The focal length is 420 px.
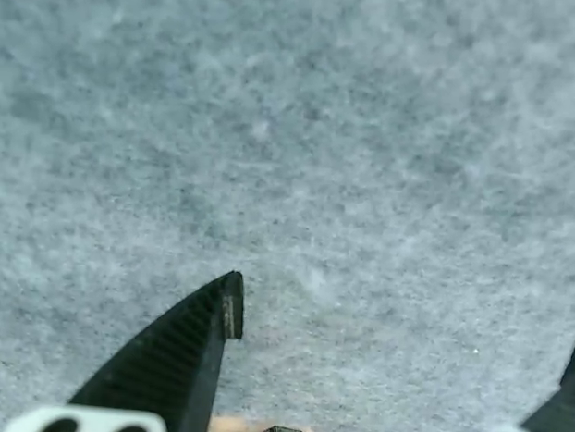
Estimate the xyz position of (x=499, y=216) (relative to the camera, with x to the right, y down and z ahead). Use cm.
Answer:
(6.2, 0.0, 12.4)

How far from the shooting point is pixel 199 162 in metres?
0.117

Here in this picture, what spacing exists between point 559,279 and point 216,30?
0.127 metres

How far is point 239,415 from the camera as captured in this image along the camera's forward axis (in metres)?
0.180

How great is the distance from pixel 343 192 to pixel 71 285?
9.7 centimetres

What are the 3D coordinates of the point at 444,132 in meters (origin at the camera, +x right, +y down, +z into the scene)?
(0.041, -0.022, 0.111)

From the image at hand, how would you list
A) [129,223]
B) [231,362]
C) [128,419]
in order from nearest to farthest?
[128,419] → [129,223] → [231,362]

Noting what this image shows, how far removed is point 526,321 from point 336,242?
7.3 centimetres

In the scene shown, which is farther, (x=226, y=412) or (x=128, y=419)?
(x=226, y=412)

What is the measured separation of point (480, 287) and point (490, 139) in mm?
52

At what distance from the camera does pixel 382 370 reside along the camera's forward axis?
0.527 ft

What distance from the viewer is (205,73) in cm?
10.4

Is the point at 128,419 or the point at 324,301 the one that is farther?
the point at 324,301

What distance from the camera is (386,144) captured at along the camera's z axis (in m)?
0.113

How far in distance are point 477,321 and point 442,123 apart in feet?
0.245

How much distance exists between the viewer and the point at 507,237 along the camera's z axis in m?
0.127

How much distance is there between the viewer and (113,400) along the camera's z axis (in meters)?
0.078

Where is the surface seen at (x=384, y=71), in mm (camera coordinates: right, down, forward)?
(24, -35, 103)

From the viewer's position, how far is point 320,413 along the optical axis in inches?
6.95

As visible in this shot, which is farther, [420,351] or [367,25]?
[420,351]

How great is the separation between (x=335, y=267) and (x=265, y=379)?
0.201 feet

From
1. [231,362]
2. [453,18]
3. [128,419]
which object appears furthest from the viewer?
[231,362]

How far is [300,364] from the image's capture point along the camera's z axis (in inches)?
6.33
